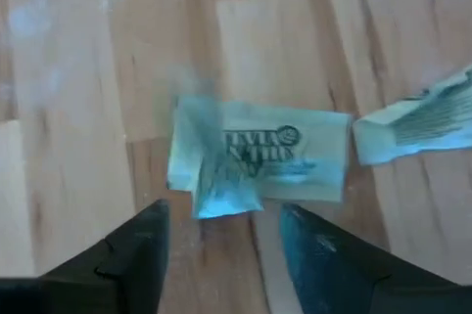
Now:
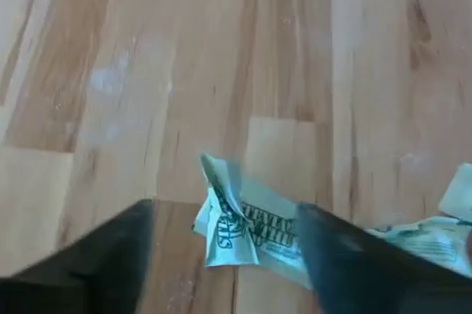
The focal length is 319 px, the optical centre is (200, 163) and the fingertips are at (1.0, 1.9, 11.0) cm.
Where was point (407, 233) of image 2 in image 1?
[452, 90]
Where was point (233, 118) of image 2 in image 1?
[194, 11]
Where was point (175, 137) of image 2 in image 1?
[130, 63]
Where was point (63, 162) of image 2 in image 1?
[9, 133]
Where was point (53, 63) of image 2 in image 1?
out of view
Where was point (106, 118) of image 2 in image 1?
[42, 66]
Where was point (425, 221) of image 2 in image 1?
out of view
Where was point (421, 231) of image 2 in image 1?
out of view
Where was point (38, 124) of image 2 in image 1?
out of view
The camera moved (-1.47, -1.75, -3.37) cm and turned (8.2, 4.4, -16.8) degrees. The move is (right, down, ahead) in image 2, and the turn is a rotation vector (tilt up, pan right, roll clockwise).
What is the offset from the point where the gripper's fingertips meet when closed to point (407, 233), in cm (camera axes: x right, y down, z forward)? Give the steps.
Match in image 1: (452, 90)
Lens distortion: small
With the camera's turn undone = (452, 90) rotated by (-8.2, -4.4, 16.8) degrees = (416, 206)
Disparity in y = 206 - 233 = -27 px
Pixels from centre = 206 - 163 = 43 px
Depth = (focal length × move down - pixels from centre × move ahead) / disparity = (319 × (-1.75) - 43 × (-3.37)) / (-27) = (-558.25 - (-144.91)) / (-27) = -413.34 / (-27) = 15.3 cm
Right of the camera ≈ 10.1 cm
Down from the camera ≈ 3.4 cm
From the fingertips = (right, down, depth) - fingertips = (10.1, 3.4, 15.3) - (1.0, 1.9, 11.0) = (9.1, 1.5, 4.3) cm
If I closed now, would that point be between the fingertips? no
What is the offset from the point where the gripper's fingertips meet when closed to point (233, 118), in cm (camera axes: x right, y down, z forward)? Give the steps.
Match in image 1: (194, 11)
Lens distortion: small
With the camera's turn undone = (194, 11) rotated by (-8.2, -4.4, 16.8) degrees = (206, 64)
Disparity in y = 64 - 118 = -54 px
Pixels from centre = 64 - 163 = -99 px
Depth = (focal length × move down - pixels from centre × move ahead) / disparity = (319 × (-1.75) - (-99) × (-3.37)) / (-54) = (-558.25 - 333.63) / (-54) = -891.88 / (-54) = 16.5 cm
Right of the camera = (x - centre x) × depth / focal length = (233 - 200) × 16.5 / 319 = 1.7 cm
Down from the camera = (y - centre y) × depth / focal length = (118 - 163) × 16.5 / 319 = -2.3 cm
From the fingertips = (right, down, depth) - fingertips = (1.7, -2.3, 16.5) - (1.0, 1.9, 11.0) = (0.7, -4.2, 5.5) cm
If I closed now, would that point be between the fingertips? no
